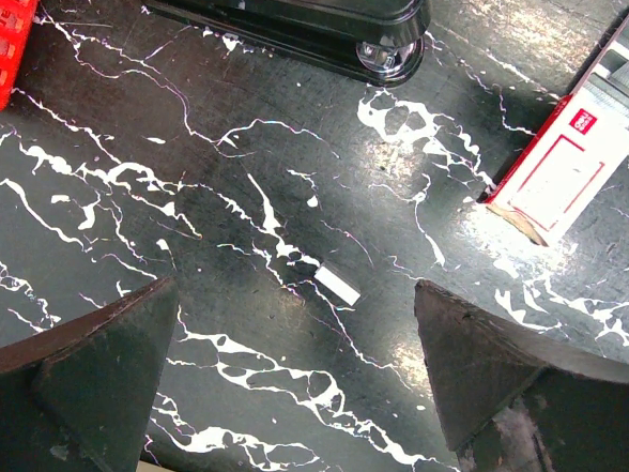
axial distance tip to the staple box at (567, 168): 7.9 cm
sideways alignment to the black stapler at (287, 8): 0.4 cm to the left
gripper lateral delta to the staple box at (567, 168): 13.6 cm to the right
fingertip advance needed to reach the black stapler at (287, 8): 10.0 cm
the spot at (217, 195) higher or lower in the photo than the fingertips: higher
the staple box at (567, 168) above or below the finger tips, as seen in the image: above
